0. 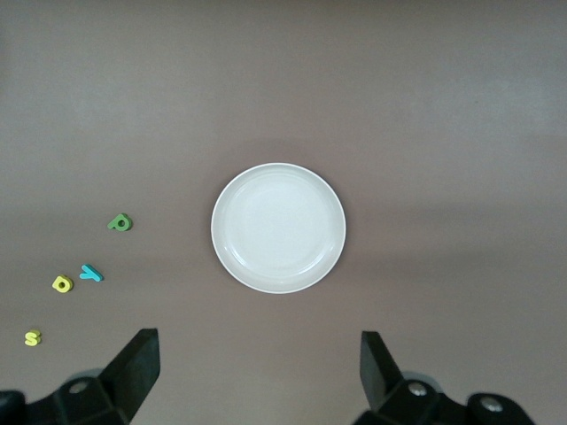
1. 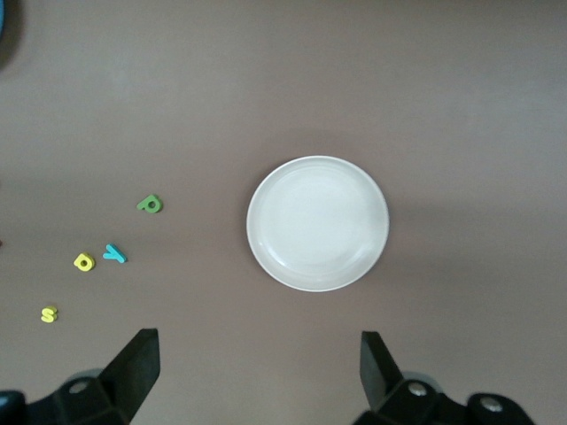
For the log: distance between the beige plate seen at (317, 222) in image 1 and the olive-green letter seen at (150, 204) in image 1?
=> about 25cm
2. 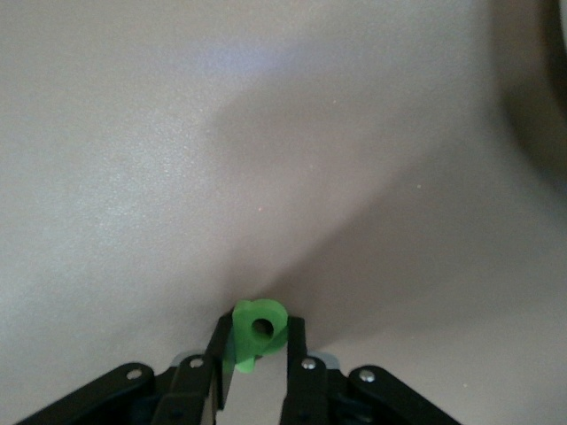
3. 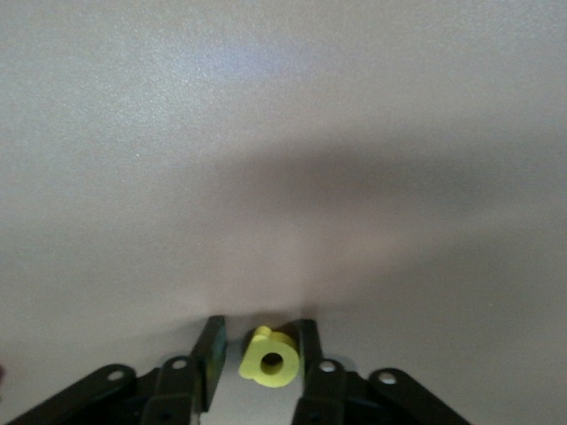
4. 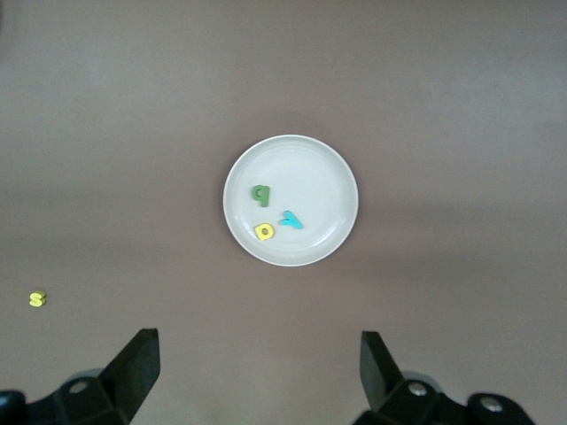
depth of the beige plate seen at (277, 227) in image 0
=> about 53cm
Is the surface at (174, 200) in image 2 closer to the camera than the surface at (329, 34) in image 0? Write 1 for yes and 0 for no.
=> 1
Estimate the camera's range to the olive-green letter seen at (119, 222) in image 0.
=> about 53cm
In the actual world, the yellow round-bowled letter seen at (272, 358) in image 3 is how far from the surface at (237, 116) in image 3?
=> about 11cm
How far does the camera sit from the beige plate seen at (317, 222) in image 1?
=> about 50cm
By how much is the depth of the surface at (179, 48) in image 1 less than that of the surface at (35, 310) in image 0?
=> 10cm
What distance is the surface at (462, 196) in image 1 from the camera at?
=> about 49cm
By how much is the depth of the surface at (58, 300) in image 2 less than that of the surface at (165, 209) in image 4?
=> 38cm
